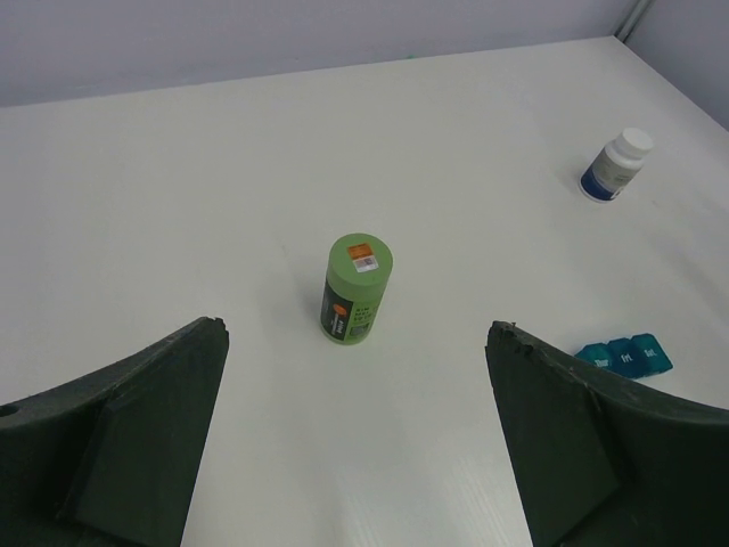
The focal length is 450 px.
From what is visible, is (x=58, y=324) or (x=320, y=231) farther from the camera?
(x=320, y=231)

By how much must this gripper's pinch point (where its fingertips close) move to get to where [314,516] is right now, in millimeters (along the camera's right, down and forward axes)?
(-34, 161, 182)

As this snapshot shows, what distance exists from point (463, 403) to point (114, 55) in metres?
0.572

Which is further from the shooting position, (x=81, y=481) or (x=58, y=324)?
(x=58, y=324)

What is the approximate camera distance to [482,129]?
62.4 cm

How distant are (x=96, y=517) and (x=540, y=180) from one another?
0.597 meters

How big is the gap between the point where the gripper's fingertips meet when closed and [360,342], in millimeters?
269

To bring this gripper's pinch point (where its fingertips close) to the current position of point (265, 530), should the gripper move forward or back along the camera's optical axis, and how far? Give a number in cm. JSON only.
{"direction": "forward", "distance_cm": 17.2}

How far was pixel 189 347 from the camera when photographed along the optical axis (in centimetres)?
12.0

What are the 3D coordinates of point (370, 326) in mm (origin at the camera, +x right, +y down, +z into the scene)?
(5, 45, 401)

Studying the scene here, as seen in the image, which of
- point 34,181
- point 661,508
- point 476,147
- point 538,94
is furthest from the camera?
point 538,94

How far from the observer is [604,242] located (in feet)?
1.761

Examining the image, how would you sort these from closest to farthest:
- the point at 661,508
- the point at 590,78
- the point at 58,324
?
the point at 661,508, the point at 58,324, the point at 590,78

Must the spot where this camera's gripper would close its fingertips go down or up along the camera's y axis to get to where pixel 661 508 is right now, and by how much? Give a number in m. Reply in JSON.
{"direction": "down", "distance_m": 0.016}

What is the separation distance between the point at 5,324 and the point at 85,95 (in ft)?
1.099

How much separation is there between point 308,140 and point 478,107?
0.873 feet

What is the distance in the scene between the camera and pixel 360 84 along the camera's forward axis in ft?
2.109

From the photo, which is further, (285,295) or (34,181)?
(34,181)

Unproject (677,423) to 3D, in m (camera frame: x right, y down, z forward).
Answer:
(0.044, 0.021, 0.063)

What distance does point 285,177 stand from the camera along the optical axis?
1.699 feet

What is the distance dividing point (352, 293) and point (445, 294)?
152mm

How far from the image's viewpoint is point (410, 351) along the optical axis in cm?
41.7

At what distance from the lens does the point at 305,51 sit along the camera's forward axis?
646 mm

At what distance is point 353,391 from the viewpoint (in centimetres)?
38.8

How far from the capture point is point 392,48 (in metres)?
0.700

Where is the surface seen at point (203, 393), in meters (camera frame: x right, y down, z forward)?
(-0.047, 0.034, 0.129)

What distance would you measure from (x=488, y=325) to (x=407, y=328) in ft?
0.275
